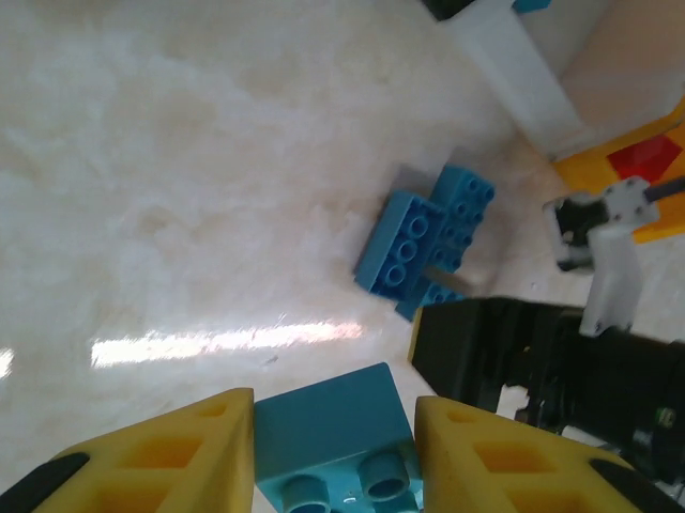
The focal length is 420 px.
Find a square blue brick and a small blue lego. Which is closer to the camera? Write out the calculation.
Square blue brick: at (398, 251), depth ≈ 25.1 cm
Small blue lego: at (334, 442), depth ≈ 8.1 cm
Comparison: 8.1 < 25.1
Closer to the camera: small blue lego
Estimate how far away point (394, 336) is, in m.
0.30
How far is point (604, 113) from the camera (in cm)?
25.1
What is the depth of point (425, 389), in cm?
33.5
